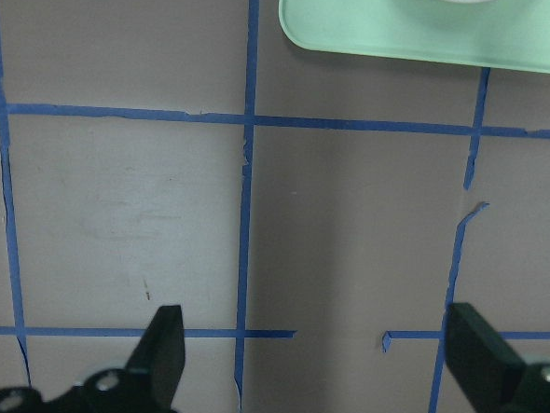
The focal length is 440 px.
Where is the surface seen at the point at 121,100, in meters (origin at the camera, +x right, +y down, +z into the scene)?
(-0.148, -0.103, 0.425)

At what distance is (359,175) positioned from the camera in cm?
45.8

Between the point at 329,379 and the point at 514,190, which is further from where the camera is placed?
the point at 329,379

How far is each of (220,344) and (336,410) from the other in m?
0.168

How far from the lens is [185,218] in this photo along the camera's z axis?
1.498ft

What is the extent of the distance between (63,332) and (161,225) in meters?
0.167

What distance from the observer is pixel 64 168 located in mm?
437

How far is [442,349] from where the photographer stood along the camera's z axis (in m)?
0.531

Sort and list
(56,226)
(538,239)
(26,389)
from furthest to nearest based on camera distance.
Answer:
(538,239), (56,226), (26,389)

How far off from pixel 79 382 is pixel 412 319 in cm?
38.8

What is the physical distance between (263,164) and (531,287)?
34.6cm

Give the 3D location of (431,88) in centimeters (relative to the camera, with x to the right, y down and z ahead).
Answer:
(15.8, -12.0, 44.0)

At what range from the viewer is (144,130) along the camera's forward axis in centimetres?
43.3

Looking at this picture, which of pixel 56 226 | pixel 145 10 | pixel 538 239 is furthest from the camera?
pixel 538 239

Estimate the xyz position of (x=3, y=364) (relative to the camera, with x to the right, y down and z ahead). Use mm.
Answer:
(-303, 177, 487)

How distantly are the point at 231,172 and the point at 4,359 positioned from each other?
1.080 feet

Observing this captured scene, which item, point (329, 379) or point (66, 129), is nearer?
point (66, 129)

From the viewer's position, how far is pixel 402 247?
482 mm

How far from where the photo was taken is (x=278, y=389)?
1.693ft

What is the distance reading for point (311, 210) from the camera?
46.5cm

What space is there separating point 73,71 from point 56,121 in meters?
0.051

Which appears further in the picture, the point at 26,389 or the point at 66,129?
the point at 66,129

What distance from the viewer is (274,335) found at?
498mm
